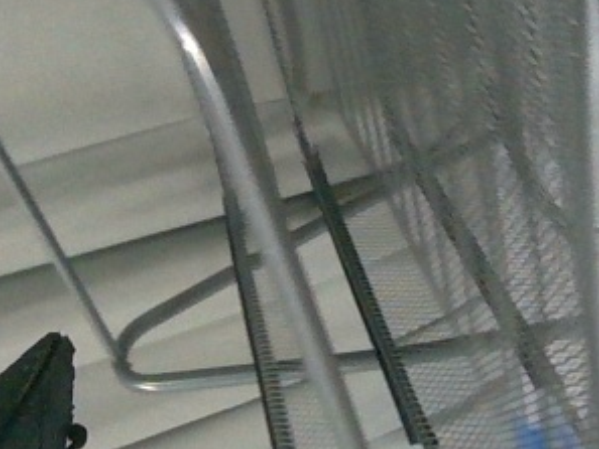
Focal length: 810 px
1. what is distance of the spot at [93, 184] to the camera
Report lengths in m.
0.492m.
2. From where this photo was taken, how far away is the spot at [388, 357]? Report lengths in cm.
37.4cm.
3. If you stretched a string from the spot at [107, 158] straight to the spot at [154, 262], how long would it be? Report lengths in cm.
8.1cm.
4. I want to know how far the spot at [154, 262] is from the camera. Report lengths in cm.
52.9cm.
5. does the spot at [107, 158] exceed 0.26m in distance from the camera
Yes.
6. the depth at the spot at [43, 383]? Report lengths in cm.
9.0cm.
